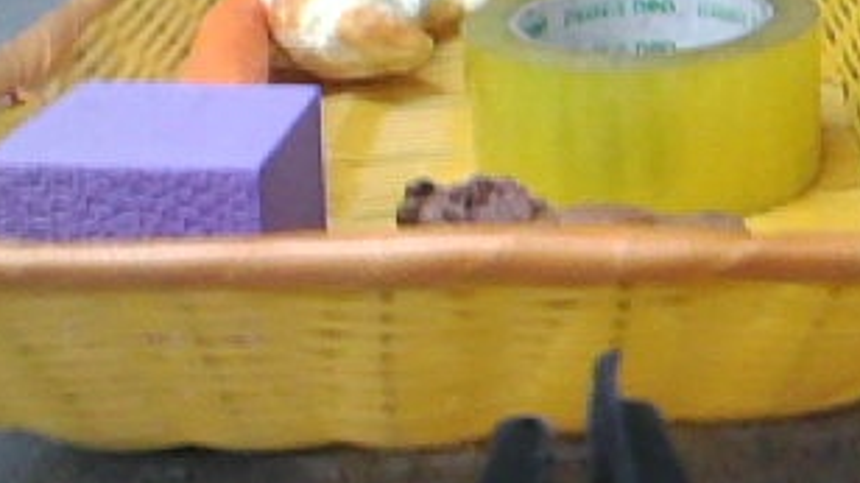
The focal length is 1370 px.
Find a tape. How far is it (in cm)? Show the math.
Position in the image: (660, 90)
Endpoints: (470, 93), (819, 93)
Size in the image = 819 - 470 = 349 px
Actual size ~ 10.3 cm
Depth = focal length * actual size / size in the image = 1370 * 10.3 / 349 = 40.4 cm
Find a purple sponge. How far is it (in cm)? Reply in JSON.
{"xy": [127, 157], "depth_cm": 29.1}
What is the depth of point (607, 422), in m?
0.111
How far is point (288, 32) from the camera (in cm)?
50.3
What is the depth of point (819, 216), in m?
0.397
